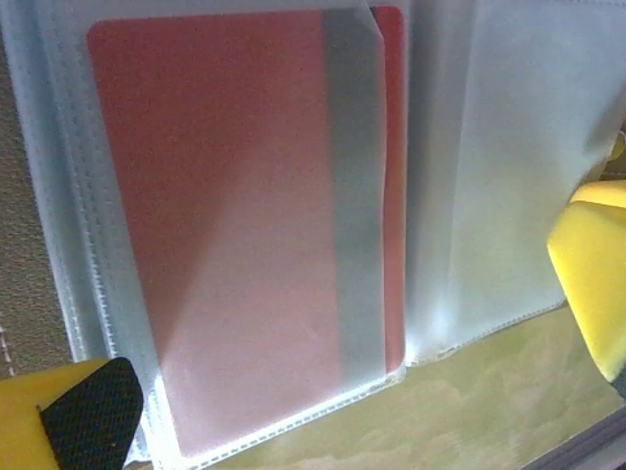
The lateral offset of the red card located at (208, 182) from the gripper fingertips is 3 centimetres left.
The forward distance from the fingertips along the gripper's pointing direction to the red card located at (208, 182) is 1 centimetre.
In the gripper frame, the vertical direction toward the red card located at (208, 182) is up.
